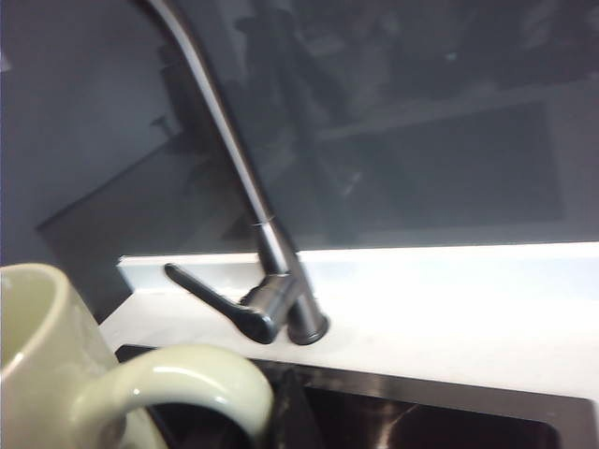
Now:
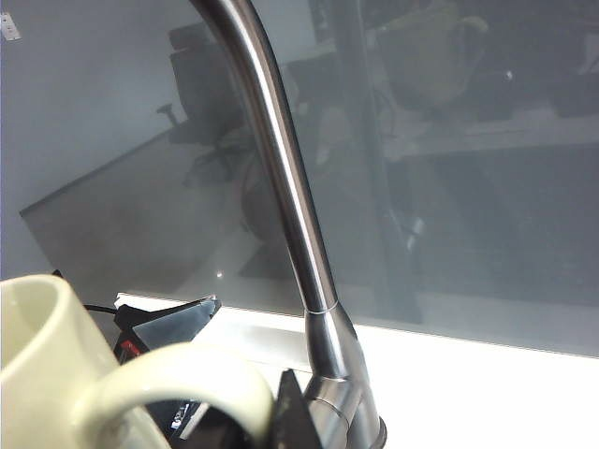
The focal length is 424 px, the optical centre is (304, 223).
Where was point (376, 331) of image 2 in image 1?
[318, 252]
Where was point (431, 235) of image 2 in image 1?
[343, 167]
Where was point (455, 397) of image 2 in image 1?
[380, 294]
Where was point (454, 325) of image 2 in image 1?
[372, 238]
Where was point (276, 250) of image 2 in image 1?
[237, 198]
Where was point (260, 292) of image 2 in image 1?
[230, 236]
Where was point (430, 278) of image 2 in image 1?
[349, 202]
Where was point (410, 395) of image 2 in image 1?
[349, 298]
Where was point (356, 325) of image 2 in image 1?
[304, 251]
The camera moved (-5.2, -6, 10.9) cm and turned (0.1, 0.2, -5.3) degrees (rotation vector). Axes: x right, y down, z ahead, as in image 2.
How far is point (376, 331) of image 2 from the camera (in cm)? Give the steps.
In image 1: (318, 252)
Lens distortion: small
Corrected for the turn = (318, 252) rotated by (-0.1, -0.2, 5.3) degrees = (314, 254)
Disparity in y = 254 - 331 = -77 px
Pixels from centre = 254 - 223 = 31 px
Depth = (focal length × move down - pixels from centre × move ahead) / disparity = (424 × (-6) - 31 × 10.9) / (-77) = (-2544 - 337.9) / (-77) = -2881.9 / (-77) = 37.4 cm
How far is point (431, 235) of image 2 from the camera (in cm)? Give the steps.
In image 1: (343, 167)
Lens distortion: small
Corrected for the turn = (343, 167) rotated by (-0.1, -0.2, 5.3) degrees = (346, 172)
Disparity in x = 346 - 431 = -85 px
Pixels from centre = 346 - 304 = 42 px
Depth = (focal length × move right - pixels from centre × move ahead) / disparity = (424 × (-5.2) - 42 × 10.9) / (-85) = (-2204.8 - 457.8) / (-85) = -2662.6 / (-85) = 31.3 cm
